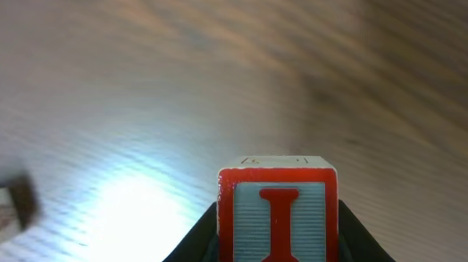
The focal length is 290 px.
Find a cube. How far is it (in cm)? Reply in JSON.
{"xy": [278, 197], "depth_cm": 7.1}
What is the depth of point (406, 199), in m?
0.196
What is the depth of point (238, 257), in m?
0.071
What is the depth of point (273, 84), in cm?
18.7
